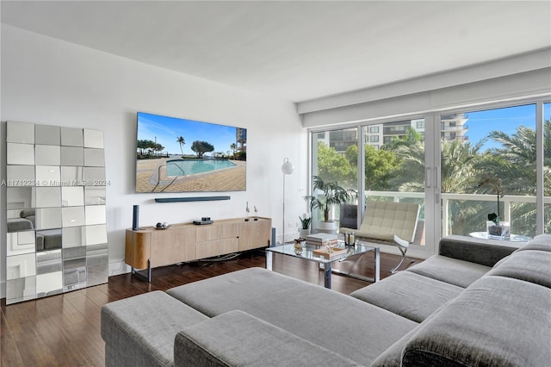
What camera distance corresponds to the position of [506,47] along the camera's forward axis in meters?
3.38

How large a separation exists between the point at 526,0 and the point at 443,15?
584mm

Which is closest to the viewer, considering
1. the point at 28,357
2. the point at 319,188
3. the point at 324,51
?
the point at 28,357

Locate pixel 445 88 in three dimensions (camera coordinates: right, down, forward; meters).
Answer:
(2.32, -1.30, 4.27)

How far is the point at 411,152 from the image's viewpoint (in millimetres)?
4766

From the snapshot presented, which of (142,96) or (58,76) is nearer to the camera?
(58,76)

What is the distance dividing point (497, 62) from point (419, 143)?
1360 millimetres

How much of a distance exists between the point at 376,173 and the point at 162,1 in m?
3.89

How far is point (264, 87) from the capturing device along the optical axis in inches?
191

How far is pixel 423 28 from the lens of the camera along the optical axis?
295cm

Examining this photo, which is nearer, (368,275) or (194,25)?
(194,25)

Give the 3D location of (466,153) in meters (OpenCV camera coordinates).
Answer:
(2.62, -0.41, 4.30)

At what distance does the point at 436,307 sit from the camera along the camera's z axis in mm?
1646

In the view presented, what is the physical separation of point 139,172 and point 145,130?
1.69 ft

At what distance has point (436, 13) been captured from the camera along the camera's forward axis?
2.68 m

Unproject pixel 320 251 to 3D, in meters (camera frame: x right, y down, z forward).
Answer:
(0.44, 0.66, 3.03)

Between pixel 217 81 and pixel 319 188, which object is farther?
pixel 319 188

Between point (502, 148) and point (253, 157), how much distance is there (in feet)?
11.3

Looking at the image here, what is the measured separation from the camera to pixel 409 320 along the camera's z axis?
1521mm

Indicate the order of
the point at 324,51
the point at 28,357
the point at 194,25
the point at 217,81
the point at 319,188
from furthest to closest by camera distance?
the point at 319,188, the point at 217,81, the point at 324,51, the point at 194,25, the point at 28,357

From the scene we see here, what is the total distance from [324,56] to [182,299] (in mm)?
3029

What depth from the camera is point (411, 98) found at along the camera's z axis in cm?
462

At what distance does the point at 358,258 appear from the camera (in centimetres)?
445
